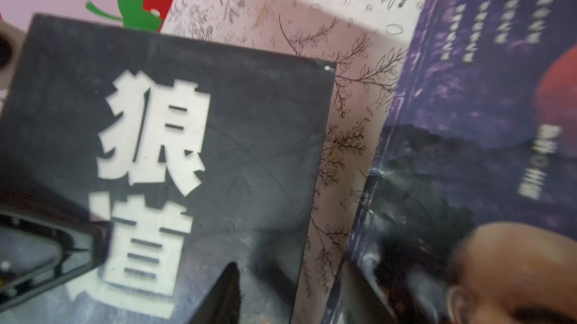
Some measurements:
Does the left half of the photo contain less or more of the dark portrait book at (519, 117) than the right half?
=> less
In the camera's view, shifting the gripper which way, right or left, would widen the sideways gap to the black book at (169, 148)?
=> right
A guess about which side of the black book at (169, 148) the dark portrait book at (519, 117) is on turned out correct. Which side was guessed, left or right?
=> right
